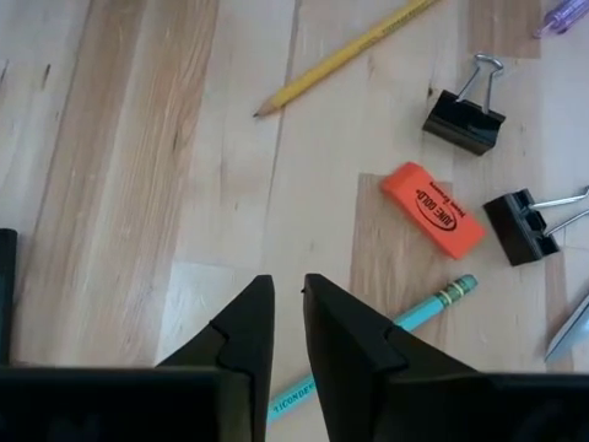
> If the robot pushed the teal pen seen at <460, 287> sideways toward the pink pen seen at <566, 17>, would it push to the right or left, as seen by the camera?
Right.
> After a left-right flip of the image, is the pink pen seen at <566, 17> to the left or right of the orange eraser?
Left.
> To push the orange eraser off the farther of the photo's left and right edges, which side of it do I poke, right or left?
Right.
> Placing a thin print of this photo face down on a lightbox and looking down through the paper, which side would the teal pen seen at <460, 287> appear on: left or right?
Left.
